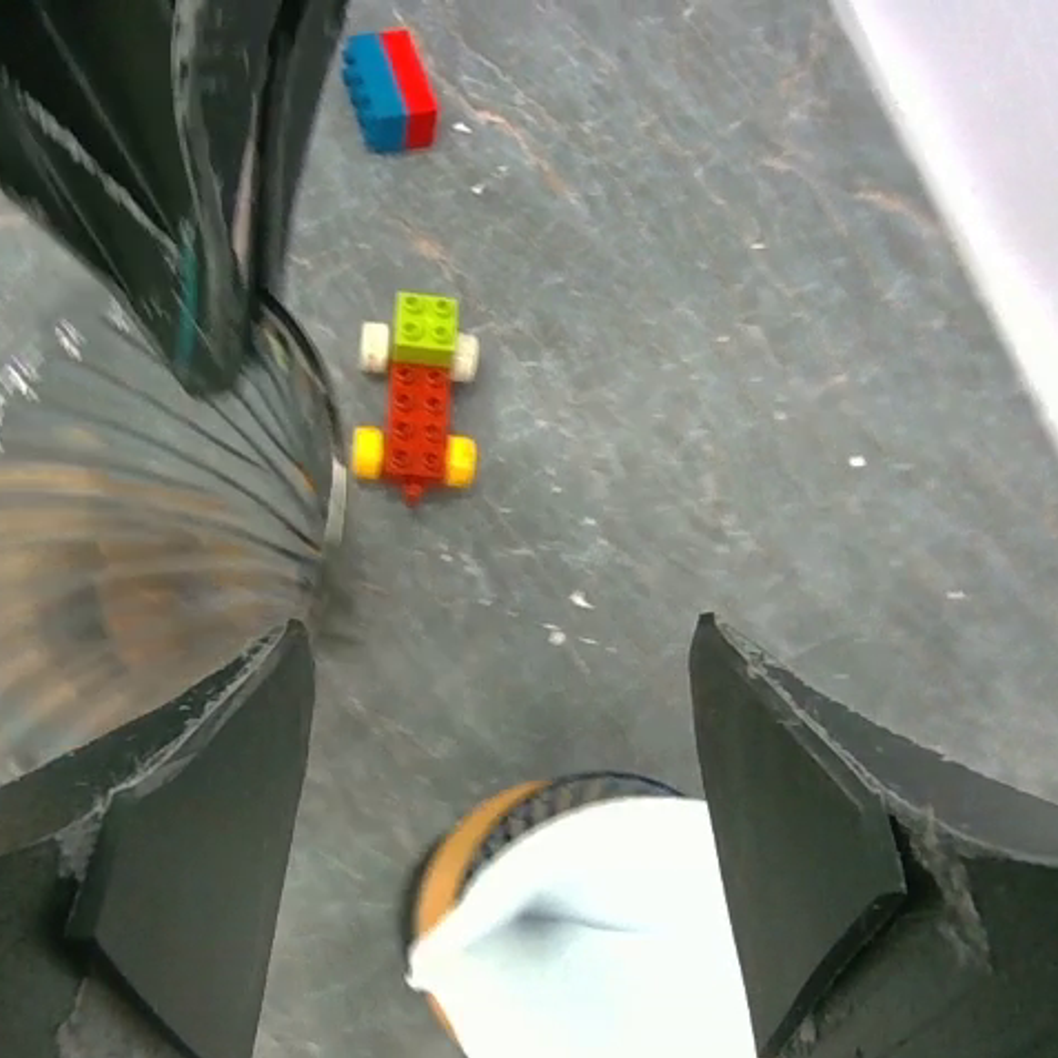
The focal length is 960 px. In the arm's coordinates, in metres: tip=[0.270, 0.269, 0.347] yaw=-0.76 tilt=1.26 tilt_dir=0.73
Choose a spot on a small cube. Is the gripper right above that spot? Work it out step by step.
Small cube: pixel (422, 311)
Going straight down, the gripper lands at: (346, 813)
Gap right in the picture ≈ 0.021 m
Gap up in the picture ≈ 0.251 m
Picture right, in the arm's axes = (cos(yaw), sin(yaw)) = (cos(-0.76), sin(-0.76)) = (0.725, -0.689)
Picture up, in the arm's axes = (-sin(yaw), cos(yaw)) = (0.689, 0.725)
Move = gap right · picture right + gap up · picture up = 0.021 · (0.725, -0.689) + 0.251 · (0.689, 0.725) = (0.188, 0.168) m
New position = tip + move = (0.270, 0.269) + (0.188, 0.168) = (0.458, 0.437) m
Distance to move = √(0.188² + 0.168²) = 0.252 m
Lined up (within 0.02 m)? 0.252 ≥ 0.02, so no
